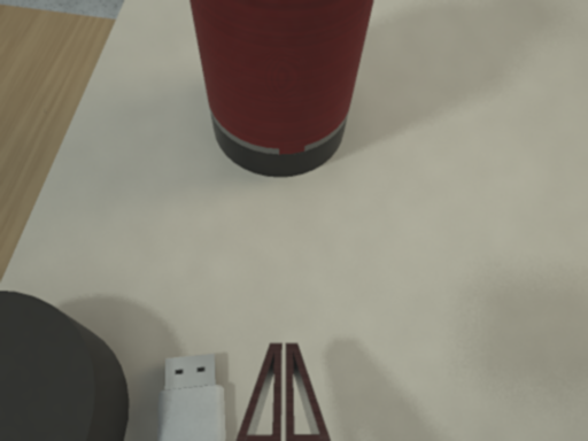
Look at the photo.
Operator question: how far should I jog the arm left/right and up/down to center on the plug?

left 26 millimetres; down 22 millimetres

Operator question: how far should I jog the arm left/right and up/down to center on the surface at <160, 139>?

left 47 millimetres; up 26 millimetres

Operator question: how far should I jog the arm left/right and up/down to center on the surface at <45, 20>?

left 105 millimetres; up 63 millimetres

